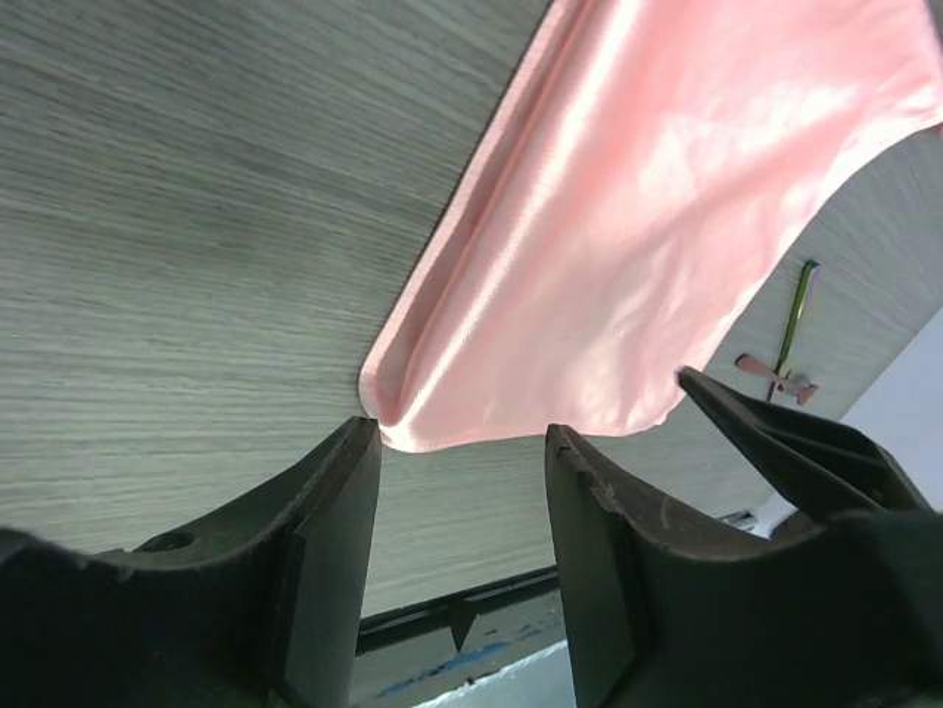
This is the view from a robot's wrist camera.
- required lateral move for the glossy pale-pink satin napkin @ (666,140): right
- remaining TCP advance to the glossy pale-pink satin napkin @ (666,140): 12.5 cm
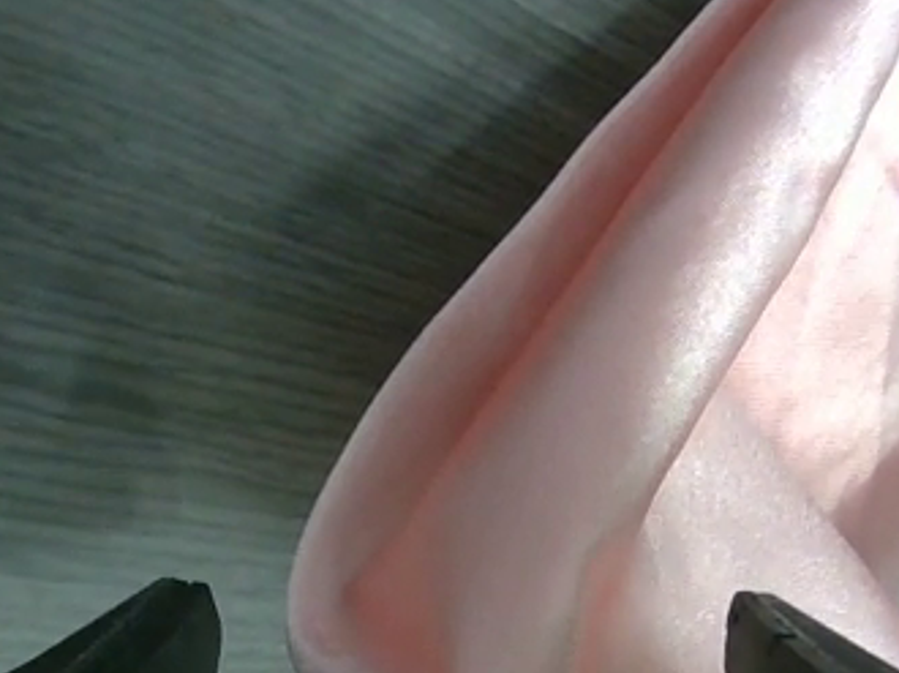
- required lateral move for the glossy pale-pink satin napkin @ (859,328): right
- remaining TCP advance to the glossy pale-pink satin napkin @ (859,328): 8.0 cm
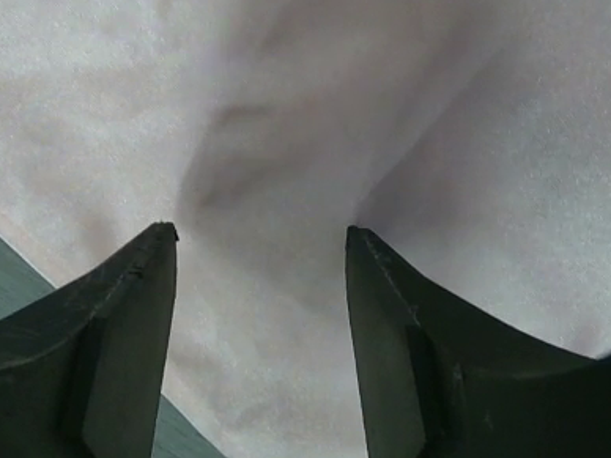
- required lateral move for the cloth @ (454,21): right
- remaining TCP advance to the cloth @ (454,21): 2.4 cm
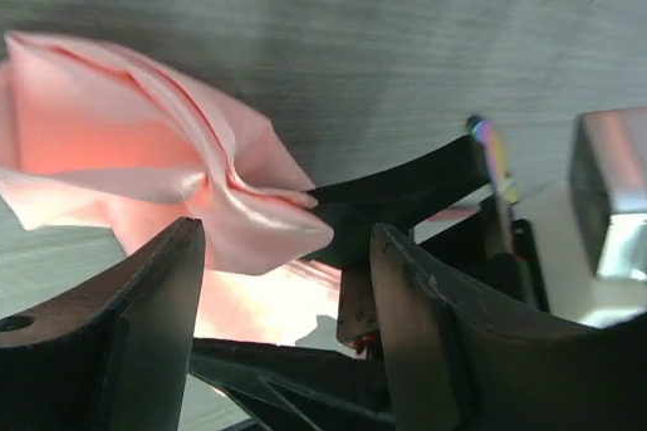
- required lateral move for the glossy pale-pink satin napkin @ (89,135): left
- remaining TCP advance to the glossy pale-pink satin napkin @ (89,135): 3.8 cm
